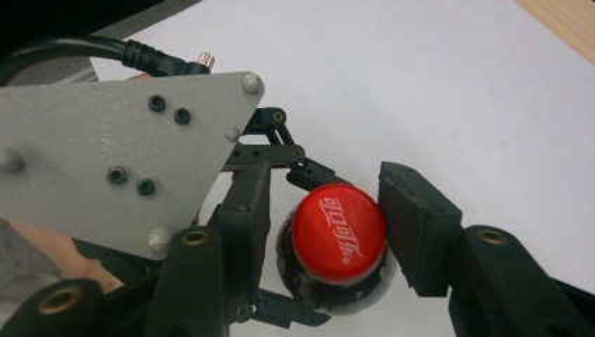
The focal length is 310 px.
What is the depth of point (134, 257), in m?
0.121
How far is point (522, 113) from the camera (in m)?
0.321
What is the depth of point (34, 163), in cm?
7.2
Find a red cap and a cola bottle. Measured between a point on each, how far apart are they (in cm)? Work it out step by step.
Red cap: pixel (337, 226), depth ≈ 9.0 cm
Cola bottle: pixel (336, 259), depth ≈ 8.8 cm
Gap across the image ≈ 0.9 cm
Depth gap = 9.0 - 8.8 = 0.2 cm
Distance = √(gap across the image² + depth gap²) = √(0.9² + 0.2²) = 0.9 cm
